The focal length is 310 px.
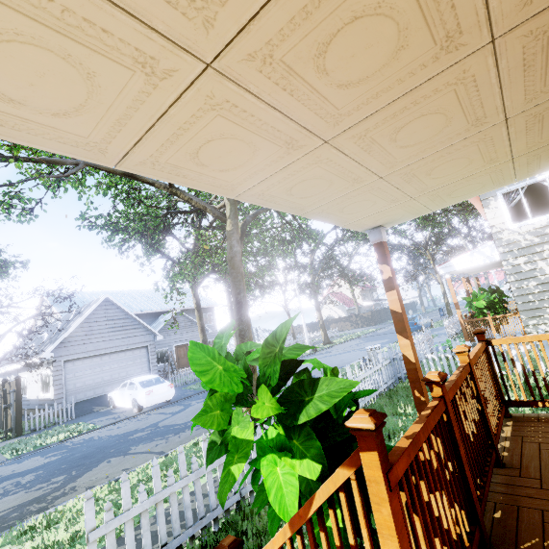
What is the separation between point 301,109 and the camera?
172 centimetres

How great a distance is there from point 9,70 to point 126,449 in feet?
35.5

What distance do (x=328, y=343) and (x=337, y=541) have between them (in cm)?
2937

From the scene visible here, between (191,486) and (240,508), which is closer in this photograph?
(240,508)

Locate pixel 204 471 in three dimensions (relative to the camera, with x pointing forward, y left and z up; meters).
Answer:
(4.41, 0.97, -2.73)

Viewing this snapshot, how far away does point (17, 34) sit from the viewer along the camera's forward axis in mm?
1087

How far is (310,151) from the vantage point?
2193mm

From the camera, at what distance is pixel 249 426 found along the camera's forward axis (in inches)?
81.3

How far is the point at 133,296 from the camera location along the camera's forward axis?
3314 cm

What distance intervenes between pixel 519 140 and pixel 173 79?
293 centimetres

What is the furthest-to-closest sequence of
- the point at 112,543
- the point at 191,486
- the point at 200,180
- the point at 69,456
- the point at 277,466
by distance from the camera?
the point at 69,456
the point at 191,486
the point at 112,543
the point at 200,180
the point at 277,466

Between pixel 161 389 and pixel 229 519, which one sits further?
pixel 161 389

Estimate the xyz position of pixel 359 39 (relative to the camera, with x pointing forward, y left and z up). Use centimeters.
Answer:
(134, -38, 106)

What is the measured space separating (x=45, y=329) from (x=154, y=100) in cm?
3121

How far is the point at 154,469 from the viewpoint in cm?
396

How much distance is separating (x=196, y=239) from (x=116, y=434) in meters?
7.82

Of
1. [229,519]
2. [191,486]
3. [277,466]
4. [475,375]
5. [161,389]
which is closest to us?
[277,466]

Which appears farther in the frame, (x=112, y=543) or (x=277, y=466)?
(x=112, y=543)

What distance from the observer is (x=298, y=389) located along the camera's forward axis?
204cm

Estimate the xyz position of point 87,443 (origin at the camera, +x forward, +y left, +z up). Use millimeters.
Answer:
(11253, 6575, -5925)

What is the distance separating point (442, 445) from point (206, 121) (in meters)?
2.41

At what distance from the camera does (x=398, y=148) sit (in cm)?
237

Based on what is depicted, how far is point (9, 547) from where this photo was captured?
5241 millimetres
